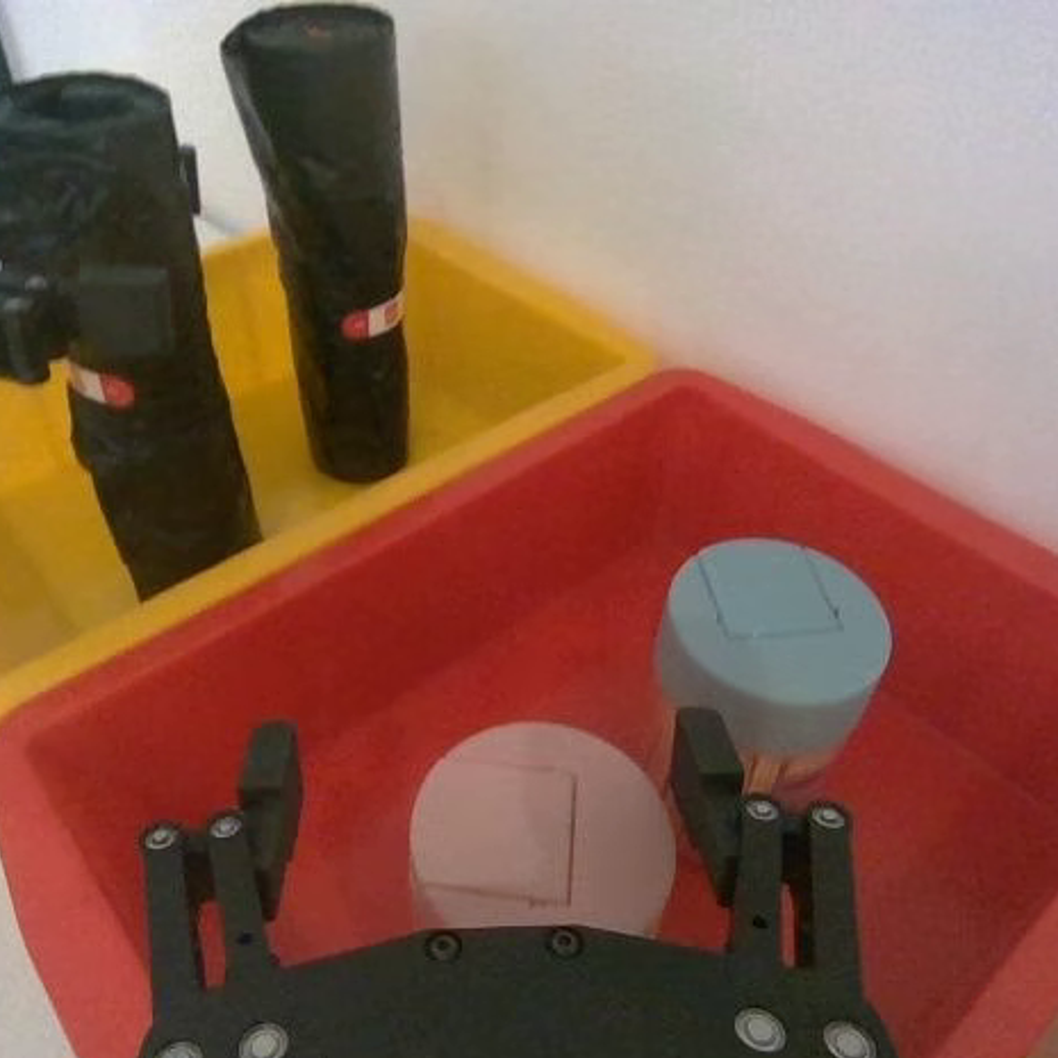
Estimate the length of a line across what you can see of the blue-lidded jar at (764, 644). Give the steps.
Real size ≈ 4.6 cm
Edge pixels: (667, 596), (871, 697)
Size in the image = √((871 - 667)² + (697 - 596)²) = 228 px
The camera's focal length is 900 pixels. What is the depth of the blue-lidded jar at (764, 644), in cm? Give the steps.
Depth = focal length × real size / size in the image = 900 × 4.6 / 228 = 18.2 cm
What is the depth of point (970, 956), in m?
0.21
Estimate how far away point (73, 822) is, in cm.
18.9
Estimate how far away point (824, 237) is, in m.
0.26
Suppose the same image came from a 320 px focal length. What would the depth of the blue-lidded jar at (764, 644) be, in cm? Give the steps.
Depth = focal length × real size / size in the image = 320 × 4.6 / 228 = 6.5 cm
